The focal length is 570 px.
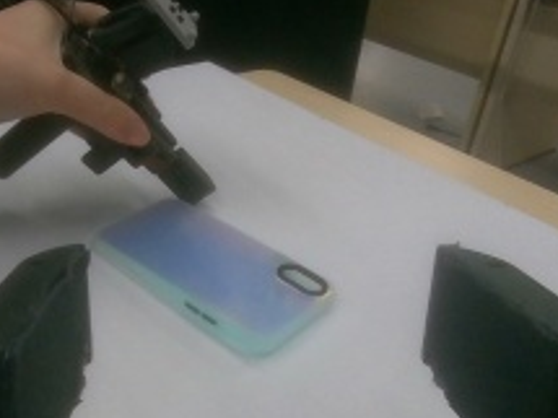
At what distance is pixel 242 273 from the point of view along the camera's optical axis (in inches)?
13.74

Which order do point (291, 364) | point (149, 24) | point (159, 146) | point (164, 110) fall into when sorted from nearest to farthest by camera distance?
point (291, 364) → point (149, 24) → point (159, 146) → point (164, 110)

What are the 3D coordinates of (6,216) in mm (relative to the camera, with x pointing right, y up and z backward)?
(-190, -5, -374)

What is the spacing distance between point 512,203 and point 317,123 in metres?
0.19

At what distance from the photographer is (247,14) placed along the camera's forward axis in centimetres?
156.4

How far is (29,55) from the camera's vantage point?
304mm

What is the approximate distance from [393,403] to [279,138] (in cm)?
29.9

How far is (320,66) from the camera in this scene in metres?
1.59

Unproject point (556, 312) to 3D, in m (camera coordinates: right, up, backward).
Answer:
(0.038, -0.015, -0.083)

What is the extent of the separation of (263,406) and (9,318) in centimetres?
21.2

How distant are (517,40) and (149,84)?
136.9 centimetres

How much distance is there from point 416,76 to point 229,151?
2470mm

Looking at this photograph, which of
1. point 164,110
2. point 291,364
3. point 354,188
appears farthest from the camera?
point 164,110

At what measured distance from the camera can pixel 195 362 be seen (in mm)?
282

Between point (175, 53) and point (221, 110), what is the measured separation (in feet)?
0.71

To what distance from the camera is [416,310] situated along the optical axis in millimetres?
337

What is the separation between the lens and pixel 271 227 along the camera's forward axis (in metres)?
0.40

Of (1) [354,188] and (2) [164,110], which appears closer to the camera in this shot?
(1) [354,188]

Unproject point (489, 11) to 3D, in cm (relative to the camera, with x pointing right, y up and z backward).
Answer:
(58.1, 55.1, -170.0)

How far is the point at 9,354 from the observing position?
0.06 m

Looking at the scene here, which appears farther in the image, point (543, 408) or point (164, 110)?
point (164, 110)

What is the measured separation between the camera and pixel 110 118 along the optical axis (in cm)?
32.4

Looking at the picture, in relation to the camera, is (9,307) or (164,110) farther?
(164,110)
